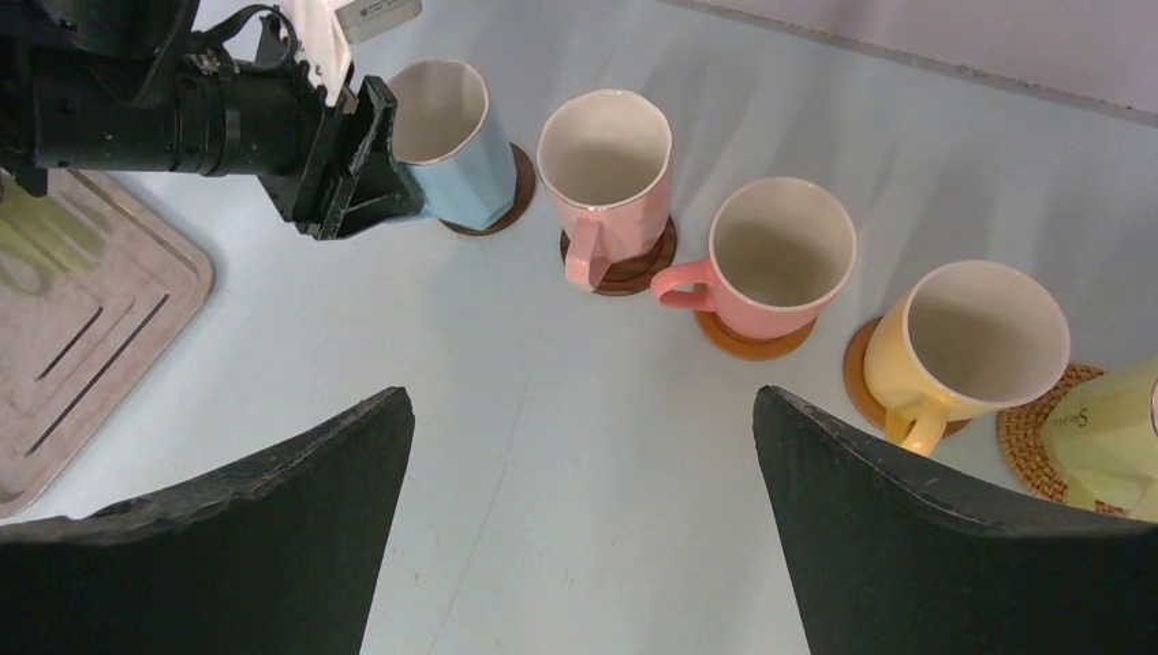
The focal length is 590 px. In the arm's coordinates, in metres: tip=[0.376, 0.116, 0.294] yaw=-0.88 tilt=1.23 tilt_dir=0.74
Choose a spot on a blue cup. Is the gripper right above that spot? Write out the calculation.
Blue cup: at (475, 191)
Where the gripper would land: (636, 486)
Offset right in the picture ≈ -0.103 m
Offset up in the picture ≈ 0.195 m
Picture right, in the arm's axes = (cos(yaw), sin(yaw)) = (cos(-0.88), sin(-0.88)) = (0.637, -0.771)
Picture up, in the arm's axes = (-sin(yaw), cos(yaw)) = (0.771, 0.637)
Move = offset right × picture right + offset up × picture up = -0.103 × (0.637, -0.771) + 0.195 × (0.771, 0.637) = (0.085, 0.204) m
Target = tip + move = (0.376, 0.116) + (0.085, 0.204) = (0.461, 0.320) m
Distance to move = √(0.085² + 0.204²) = 0.221 m
Lined up (within 0.02 m)? 0.221 ≥ 0.02, so no
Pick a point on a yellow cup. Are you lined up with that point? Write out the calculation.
Yellow cup: at (967, 355)
Where the gripper would land: (636, 486)
Offset right in the picture ≈ 0.210 m
Offset up in the picture ≈ 0.072 m
Picture right, in the arm's axes = (cos(yaw), sin(yaw)) = (cos(-0.88), sin(-0.88)) = (0.637, -0.771)
Picture up, in the arm's axes = (-sin(yaw), cos(yaw)) = (0.771, 0.637)
Move = offset right × picture right + offset up × picture up = 0.210 × (0.637, -0.771) + 0.072 × (0.771, 0.637) = (0.189, -0.116) m
Target = tip + move = (0.376, 0.116) + (0.189, -0.116) = (0.565, 0.000) m
Distance to move = √(0.189² + (-0.116)²) = 0.222 m
Lined up (within 0.02 m)? 0.222 ≥ 0.02, so no
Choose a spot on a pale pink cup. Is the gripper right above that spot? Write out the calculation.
Pale pink cup: at (773, 272)
Where the gripper would land: (636, 486)
Offset right in the picture ≈ 0.103 m
Offset up in the picture ≈ 0.145 m
Picture right, in the arm's axes = (cos(yaw), sin(yaw)) = (cos(-0.88), sin(-0.88)) = (0.637, -0.771)
Picture up, in the arm's axes = (-sin(yaw), cos(yaw)) = (0.771, 0.637)
Move = offset right × picture right + offset up × picture up = 0.103 × (0.637, -0.771) + 0.145 × (0.771, 0.637) = (0.177, 0.013) m
Target = tip + move = (0.376, 0.116) + (0.177, 0.013) = (0.553, 0.129) m
Distance to move = √(0.177² + 0.013²) = 0.177 m
Lined up (within 0.02 m)? 0.177 ≥ 0.02, so no
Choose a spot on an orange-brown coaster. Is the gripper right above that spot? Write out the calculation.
Orange-brown coaster: at (520, 198)
Where the gripper would land: (636, 486)
Offset right in the picture ≈ -0.086 m
Offset up in the picture ≈ 0.227 m
Picture right, in the arm's axes = (cos(yaw), sin(yaw)) = (cos(-0.88), sin(-0.88)) = (0.637, -0.771)
Picture up, in the arm's axes = (-sin(yaw), cos(yaw)) = (0.771, 0.637)
Move = offset right × picture right + offset up × picture up = -0.086 × (0.637, -0.771) + 0.227 × (0.771, 0.637) = (0.120, 0.211) m
Target = tip + move = (0.376, 0.116) + (0.120, 0.211) = (0.496, 0.327) m
Distance to move = √(0.120² + 0.211²) = 0.243 m
Lined up (within 0.02 m)? 0.243 ≥ 0.02, so no
